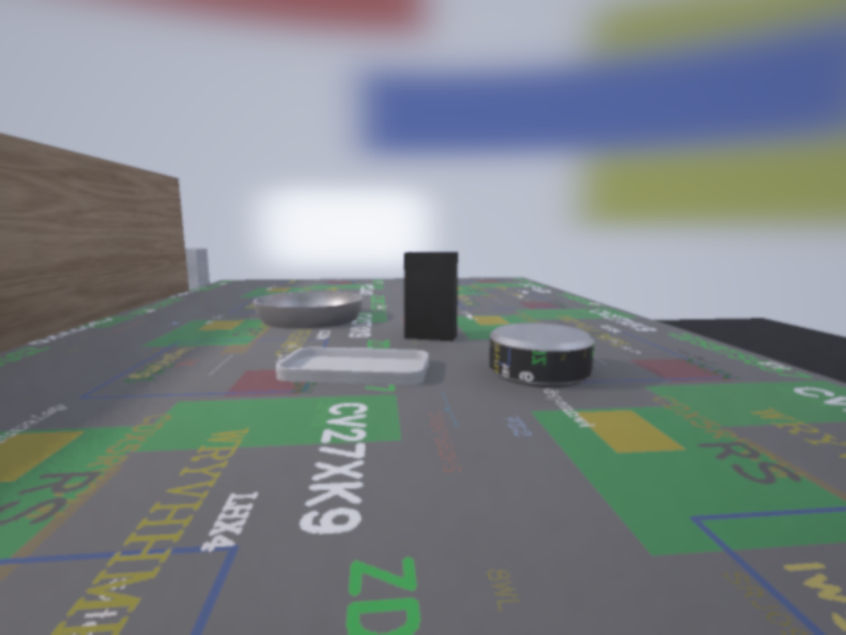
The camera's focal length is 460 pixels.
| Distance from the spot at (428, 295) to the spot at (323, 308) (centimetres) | 14 |
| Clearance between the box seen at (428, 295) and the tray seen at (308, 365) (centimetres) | 8 |
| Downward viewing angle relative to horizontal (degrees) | 11 |
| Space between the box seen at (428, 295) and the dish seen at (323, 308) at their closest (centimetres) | 9 |
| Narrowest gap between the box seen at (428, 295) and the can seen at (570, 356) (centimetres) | 8 |
